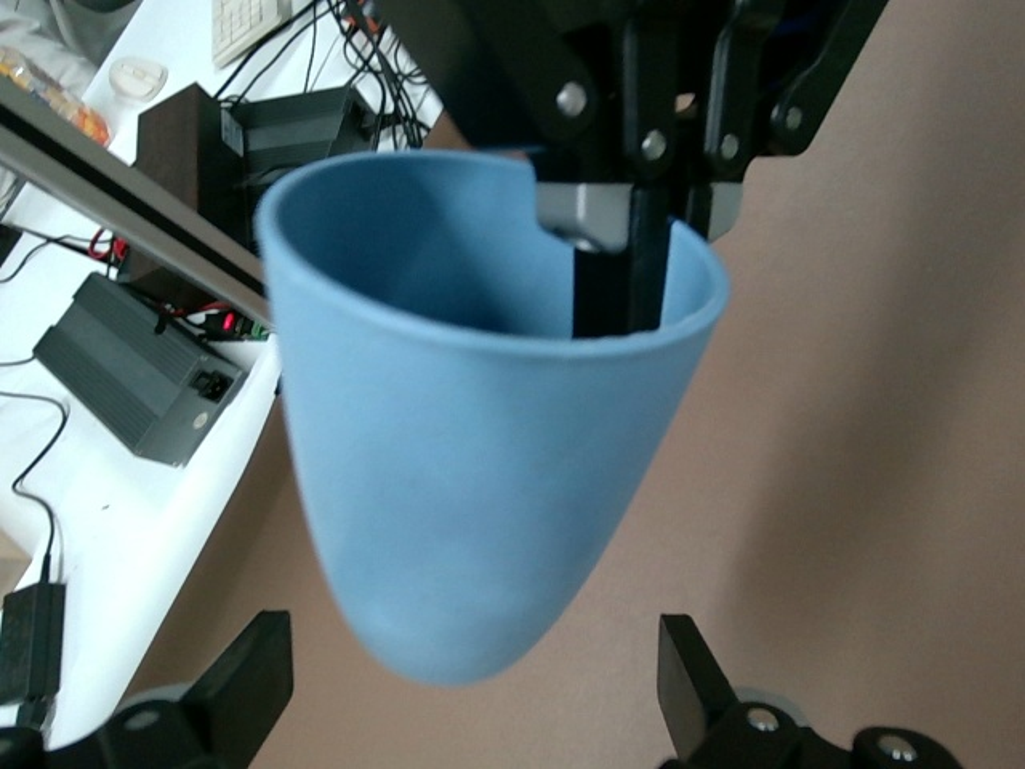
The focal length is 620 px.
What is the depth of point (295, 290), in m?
0.108
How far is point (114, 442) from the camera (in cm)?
69.5
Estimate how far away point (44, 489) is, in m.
0.708
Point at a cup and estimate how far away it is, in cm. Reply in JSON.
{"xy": [474, 444], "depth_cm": 11.2}
